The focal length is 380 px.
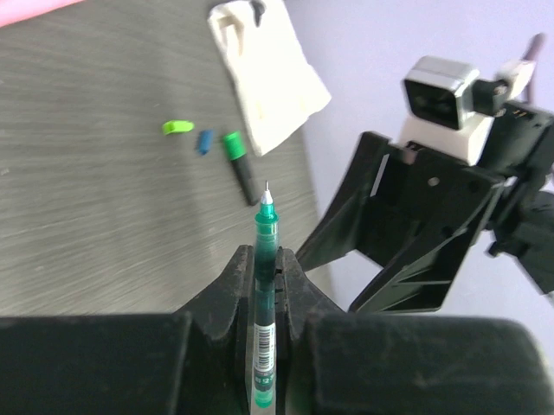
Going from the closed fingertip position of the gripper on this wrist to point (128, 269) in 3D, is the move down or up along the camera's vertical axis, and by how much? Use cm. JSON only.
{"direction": "down", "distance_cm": 3.6}

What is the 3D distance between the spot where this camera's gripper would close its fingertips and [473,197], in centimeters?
15.4

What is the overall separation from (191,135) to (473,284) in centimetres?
59.3

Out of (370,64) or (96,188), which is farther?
(370,64)

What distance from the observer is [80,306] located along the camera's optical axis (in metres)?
0.28

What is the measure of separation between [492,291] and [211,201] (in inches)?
22.22

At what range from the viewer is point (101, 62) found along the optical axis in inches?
13.23

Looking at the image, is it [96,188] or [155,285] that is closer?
[96,188]

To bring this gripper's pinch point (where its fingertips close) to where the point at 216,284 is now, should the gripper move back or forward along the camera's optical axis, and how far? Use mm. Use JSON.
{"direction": "back", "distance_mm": 49}

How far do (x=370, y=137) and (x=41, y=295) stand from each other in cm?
26.4

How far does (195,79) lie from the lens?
0.46 meters

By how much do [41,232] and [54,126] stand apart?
8.3cm

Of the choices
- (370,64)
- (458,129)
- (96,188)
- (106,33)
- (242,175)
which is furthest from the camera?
(370,64)

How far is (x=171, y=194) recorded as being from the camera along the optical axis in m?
0.39

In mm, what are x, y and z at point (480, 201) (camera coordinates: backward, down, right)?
(-229, -3, 124)

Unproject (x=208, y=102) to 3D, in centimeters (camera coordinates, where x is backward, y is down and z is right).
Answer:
(-47.9, -13.5, -8.9)

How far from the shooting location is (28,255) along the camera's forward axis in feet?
0.83

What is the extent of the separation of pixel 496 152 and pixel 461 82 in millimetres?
96

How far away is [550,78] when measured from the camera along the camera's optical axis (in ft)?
2.04

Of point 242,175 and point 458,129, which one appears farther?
point 242,175

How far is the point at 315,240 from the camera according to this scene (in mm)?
268

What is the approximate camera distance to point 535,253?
0.30 meters

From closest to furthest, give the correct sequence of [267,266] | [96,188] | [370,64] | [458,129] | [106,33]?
[267,266] → [458,129] → [96,188] → [106,33] → [370,64]

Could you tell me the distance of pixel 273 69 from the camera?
61.1cm

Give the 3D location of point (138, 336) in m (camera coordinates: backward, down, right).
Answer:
(-0.033, 0.011, -0.012)

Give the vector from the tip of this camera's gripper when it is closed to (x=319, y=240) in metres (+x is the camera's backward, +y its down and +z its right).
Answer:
(-0.124, 0.005, 0.037)

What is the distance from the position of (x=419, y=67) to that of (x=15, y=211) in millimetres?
290
